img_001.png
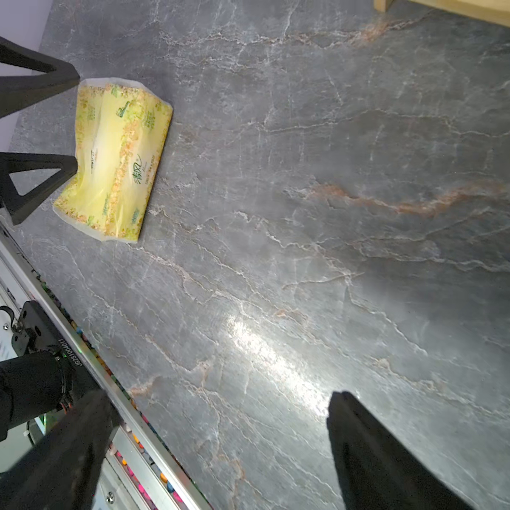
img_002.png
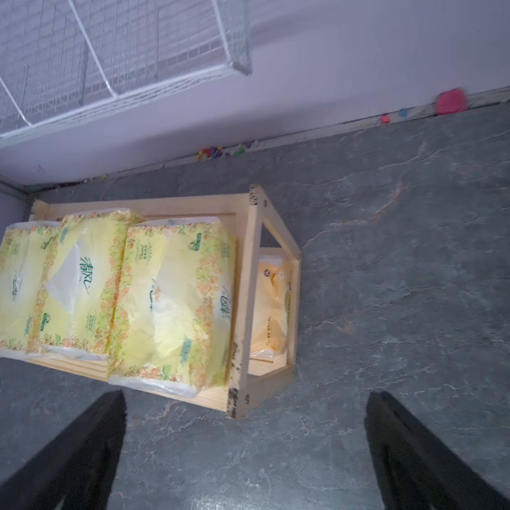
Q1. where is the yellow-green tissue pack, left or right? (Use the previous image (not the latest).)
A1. Left.

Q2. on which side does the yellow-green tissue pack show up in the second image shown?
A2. Left.

